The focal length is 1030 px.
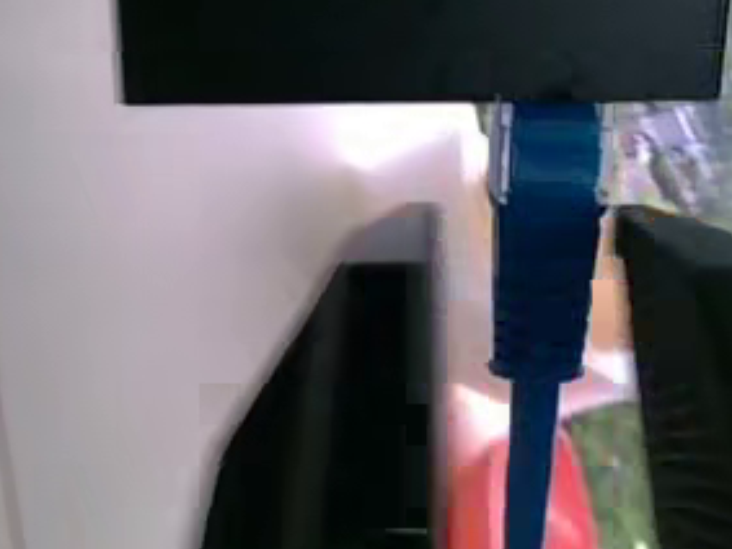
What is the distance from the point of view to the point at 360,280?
8.3cm

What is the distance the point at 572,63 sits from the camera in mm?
95

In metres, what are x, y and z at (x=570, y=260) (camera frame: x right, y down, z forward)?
(0.020, -0.002, 0.102)

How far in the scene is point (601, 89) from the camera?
0.317ft

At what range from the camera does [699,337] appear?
0.253ft

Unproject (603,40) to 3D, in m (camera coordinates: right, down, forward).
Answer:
(0.022, -0.022, 0.095)

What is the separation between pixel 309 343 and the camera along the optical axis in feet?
0.257

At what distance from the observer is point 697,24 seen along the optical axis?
0.312 ft

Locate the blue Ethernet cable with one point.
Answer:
[539, 332]

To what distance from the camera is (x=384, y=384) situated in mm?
74

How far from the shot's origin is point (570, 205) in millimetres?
98
